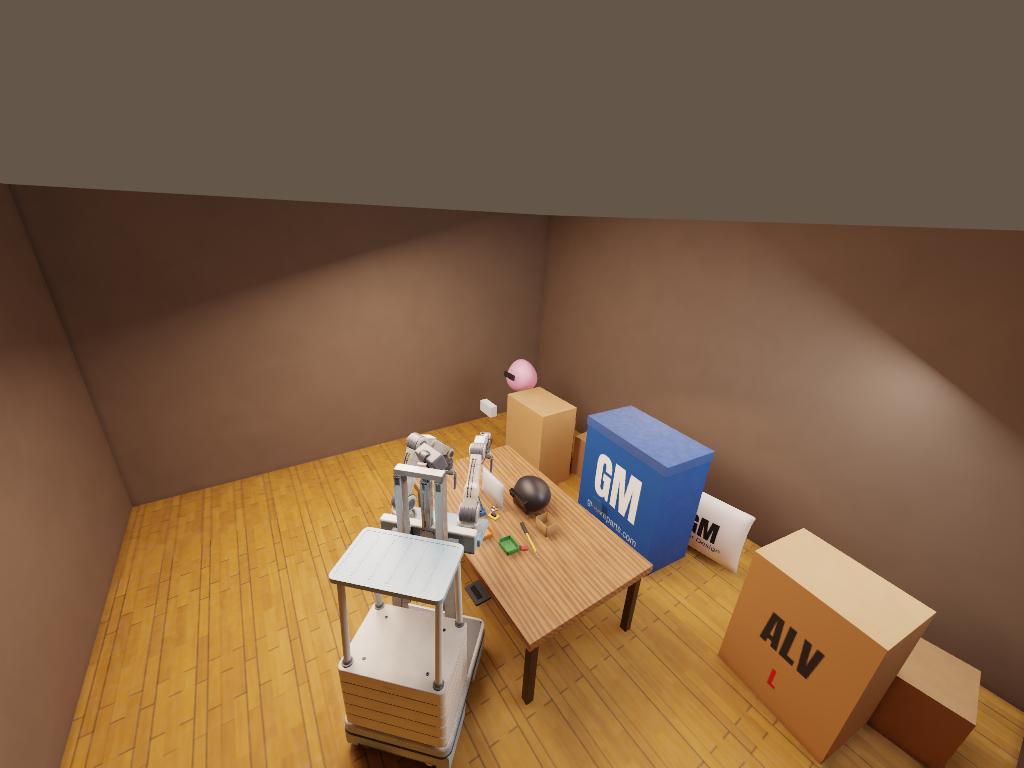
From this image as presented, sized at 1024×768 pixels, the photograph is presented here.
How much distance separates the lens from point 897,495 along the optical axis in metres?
2.661

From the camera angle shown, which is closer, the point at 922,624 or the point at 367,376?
the point at 922,624

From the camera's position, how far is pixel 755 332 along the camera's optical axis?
321.9cm

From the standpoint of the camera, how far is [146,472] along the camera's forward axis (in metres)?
3.570

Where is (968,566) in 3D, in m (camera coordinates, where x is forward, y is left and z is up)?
(2.440, -2.769, -1.107)

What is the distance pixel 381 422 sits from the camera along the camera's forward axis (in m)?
4.685

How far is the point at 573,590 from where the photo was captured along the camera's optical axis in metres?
2.294

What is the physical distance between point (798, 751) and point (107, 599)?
4.363m

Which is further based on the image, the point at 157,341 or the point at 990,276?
the point at 157,341

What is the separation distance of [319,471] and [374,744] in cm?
273.1

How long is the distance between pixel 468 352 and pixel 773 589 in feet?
12.364

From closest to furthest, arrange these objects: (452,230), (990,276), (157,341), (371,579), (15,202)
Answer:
(371,579)
(990,276)
(15,202)
(157,341)
(452,230)

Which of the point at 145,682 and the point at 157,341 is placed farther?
the point at 157,341

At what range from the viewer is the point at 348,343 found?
4169mm

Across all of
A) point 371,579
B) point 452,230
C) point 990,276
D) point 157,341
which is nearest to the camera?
point 371,579

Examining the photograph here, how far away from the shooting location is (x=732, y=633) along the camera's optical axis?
246.3 centimetres

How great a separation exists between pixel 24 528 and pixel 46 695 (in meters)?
0.813

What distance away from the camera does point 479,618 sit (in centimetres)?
275.3

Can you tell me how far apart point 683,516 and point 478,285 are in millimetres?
3257

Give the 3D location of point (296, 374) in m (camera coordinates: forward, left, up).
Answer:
(3.989, 2.137, 0.094)

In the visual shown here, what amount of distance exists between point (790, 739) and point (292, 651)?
2.897 m

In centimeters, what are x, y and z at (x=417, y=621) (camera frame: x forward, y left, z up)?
(205.2, 48.2, -121.1)

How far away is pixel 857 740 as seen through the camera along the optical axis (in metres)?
2.188
